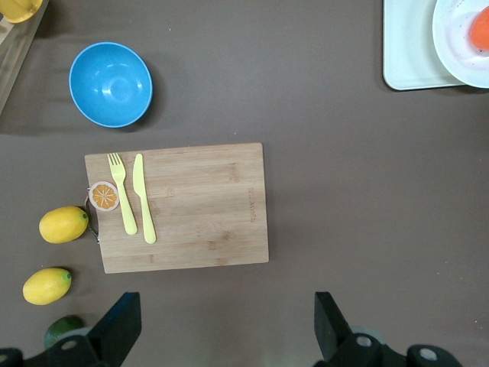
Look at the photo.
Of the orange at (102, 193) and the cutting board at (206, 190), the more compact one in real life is the orange.
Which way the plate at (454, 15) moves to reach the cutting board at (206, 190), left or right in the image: left.
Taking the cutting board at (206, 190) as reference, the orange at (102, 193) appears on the left side in the photo.
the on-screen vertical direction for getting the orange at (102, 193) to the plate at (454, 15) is up
